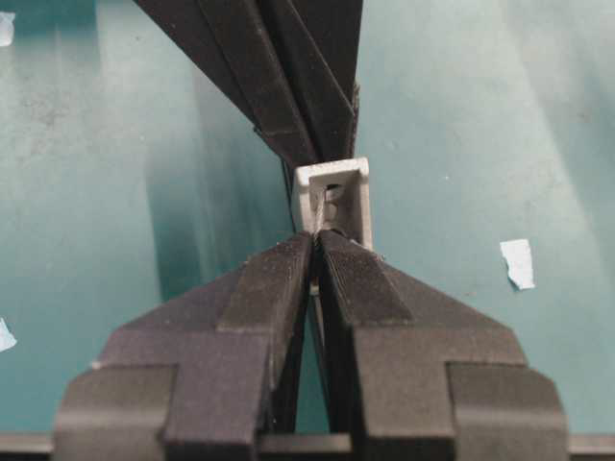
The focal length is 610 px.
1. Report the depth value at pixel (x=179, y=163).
About 22.7 centimeters
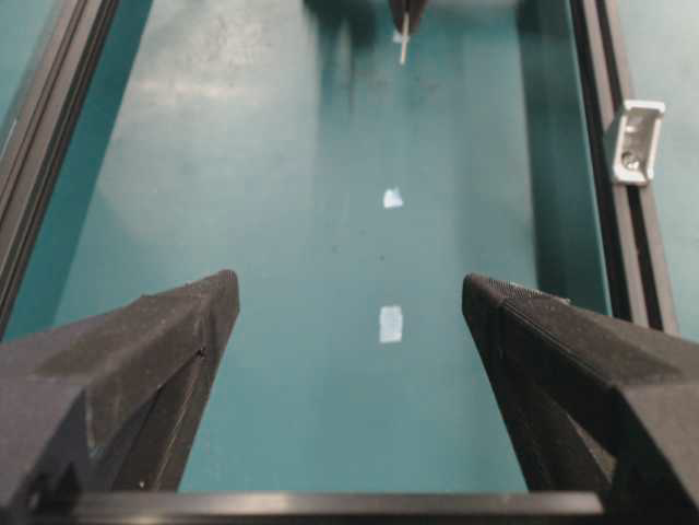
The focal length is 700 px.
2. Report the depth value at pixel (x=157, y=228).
About 34.9 centimeters
